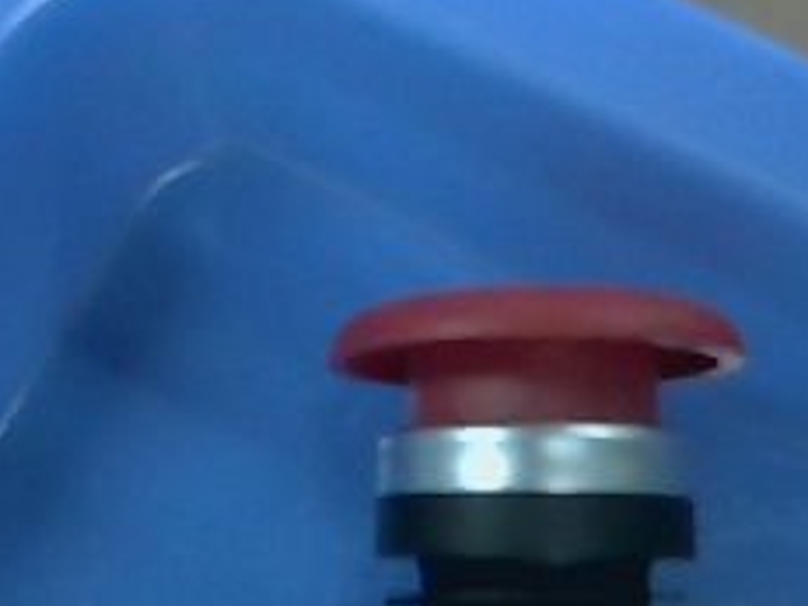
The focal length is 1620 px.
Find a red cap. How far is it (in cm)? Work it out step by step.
Position in the image: (484, 355)
Opposite edges: (330, 358), (739, 351)
Size in the image = sqrt((739 - 330)**2 + (358 - 351)**2) = 409 px
Real size ~ 3.6 cm
Distance = focal length * real size / size in the image = 1620 * 3.6 / 409 = 14.3 cm
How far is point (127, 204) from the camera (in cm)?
17.9
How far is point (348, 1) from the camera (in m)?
0.16
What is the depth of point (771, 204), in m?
0.15
